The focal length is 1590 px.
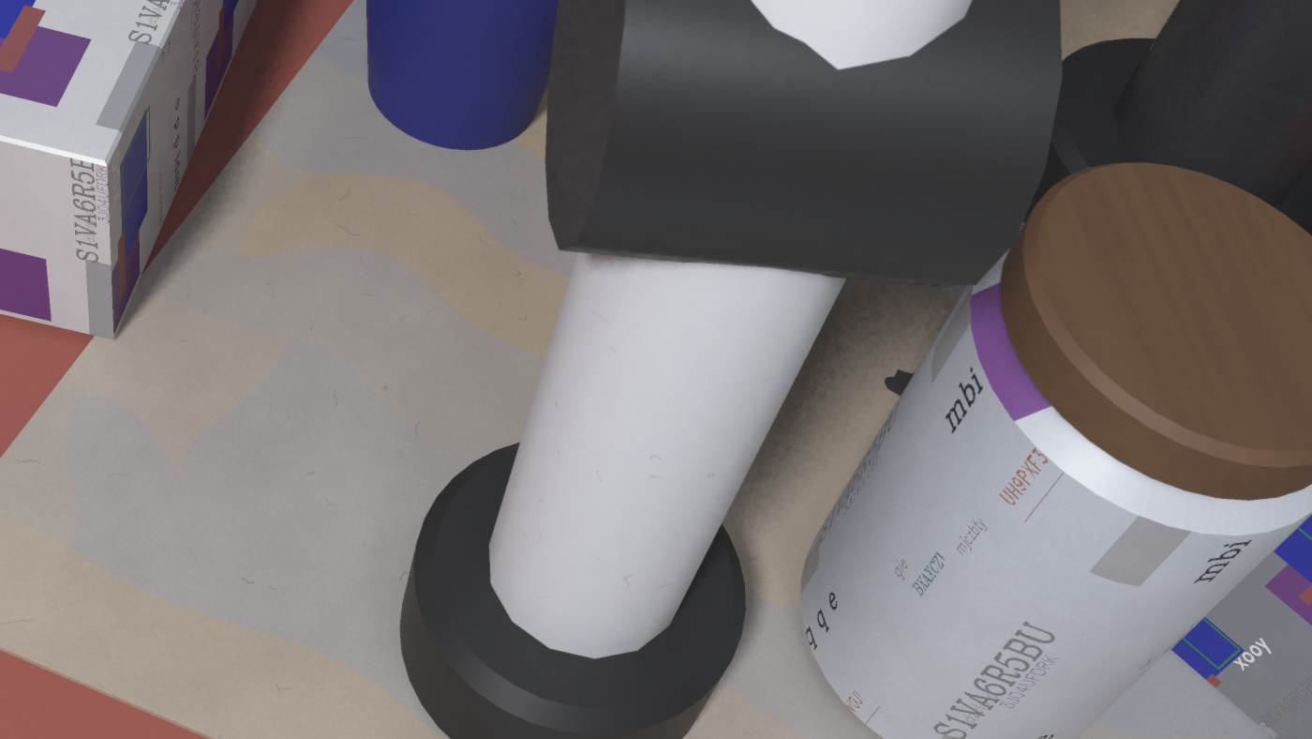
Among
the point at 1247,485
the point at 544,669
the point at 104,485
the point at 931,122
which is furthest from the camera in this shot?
the point at 104,485

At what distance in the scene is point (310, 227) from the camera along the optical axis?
0.436 m

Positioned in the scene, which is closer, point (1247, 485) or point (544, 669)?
point (1247, 485)

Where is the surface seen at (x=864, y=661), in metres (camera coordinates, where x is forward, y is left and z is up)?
(0.366, -0.048, -0.067)

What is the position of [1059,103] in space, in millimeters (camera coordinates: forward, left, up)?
(492, -125, 82)

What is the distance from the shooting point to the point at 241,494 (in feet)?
1.250

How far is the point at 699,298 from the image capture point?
24.7cm

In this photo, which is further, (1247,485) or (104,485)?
(104,485)

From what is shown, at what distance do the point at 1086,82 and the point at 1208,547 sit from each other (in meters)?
0.241

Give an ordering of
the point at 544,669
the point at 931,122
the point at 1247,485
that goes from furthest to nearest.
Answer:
the point at 544,669 → the point at 1247,485 → the point at 931,122

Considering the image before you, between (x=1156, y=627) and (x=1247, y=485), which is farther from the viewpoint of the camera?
(x=1156, y=627)

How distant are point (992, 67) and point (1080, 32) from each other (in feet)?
1.265

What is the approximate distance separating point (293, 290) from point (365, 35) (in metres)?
0.104

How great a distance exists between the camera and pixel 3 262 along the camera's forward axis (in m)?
0.379

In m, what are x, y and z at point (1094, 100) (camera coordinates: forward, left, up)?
(0.497, -0.136, 0.084)

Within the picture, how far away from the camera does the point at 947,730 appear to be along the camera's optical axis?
0.362 metres

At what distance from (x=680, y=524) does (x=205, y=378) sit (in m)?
0.156

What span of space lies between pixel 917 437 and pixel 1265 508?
6.9 centimetres

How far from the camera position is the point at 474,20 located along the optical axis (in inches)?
16.58

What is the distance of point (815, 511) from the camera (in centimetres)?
41.9

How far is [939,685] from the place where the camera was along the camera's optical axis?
0.352 m

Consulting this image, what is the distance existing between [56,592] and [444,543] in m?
0.089

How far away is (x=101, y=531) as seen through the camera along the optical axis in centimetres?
36.6
